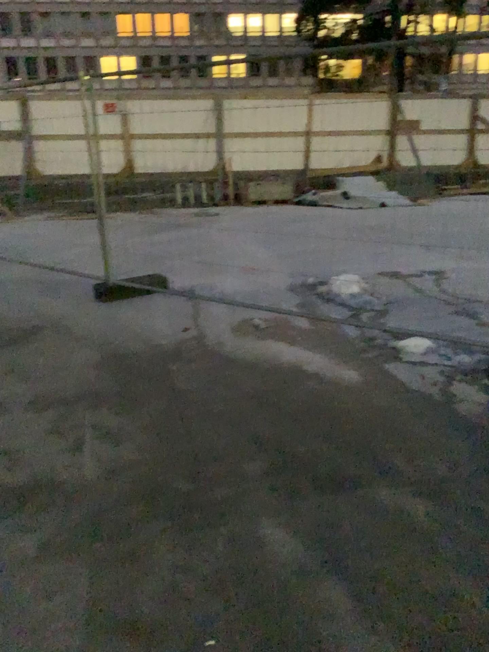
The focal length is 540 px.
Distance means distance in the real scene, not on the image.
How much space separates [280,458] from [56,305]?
118 inches

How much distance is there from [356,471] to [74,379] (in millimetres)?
1889

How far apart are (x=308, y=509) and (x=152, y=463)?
77 centimetres

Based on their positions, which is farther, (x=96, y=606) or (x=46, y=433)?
(x=46, y=433)

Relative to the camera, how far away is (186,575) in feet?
6.25

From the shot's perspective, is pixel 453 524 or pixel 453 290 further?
pixel 453 290

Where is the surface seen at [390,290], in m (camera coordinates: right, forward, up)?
(1.32, 4.88, 0.26)

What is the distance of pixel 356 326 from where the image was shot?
4.11 m

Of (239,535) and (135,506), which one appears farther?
(135,506)

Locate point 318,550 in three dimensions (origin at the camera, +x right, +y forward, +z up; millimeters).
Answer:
(280, 2010, -863)

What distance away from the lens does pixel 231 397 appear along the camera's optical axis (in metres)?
3.16

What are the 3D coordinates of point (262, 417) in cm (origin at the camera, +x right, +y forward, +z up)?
(10, 293, -54)

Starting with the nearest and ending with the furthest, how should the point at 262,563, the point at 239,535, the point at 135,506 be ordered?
the point at 262,563, the point at 239,535, the point at 135,506

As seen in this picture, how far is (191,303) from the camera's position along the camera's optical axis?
480 centimetres

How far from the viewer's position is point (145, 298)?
16.2ft

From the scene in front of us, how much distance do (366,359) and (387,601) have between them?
2.00m

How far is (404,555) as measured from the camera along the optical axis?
1.97m

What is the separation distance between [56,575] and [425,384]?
7.47 feet

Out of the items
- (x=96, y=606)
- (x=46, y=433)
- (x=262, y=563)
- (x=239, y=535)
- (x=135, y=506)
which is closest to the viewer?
(x=96, y=606)

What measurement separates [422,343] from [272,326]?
114 cm

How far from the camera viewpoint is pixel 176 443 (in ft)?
8.87

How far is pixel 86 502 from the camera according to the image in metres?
2.29

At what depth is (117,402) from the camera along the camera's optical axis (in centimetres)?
312
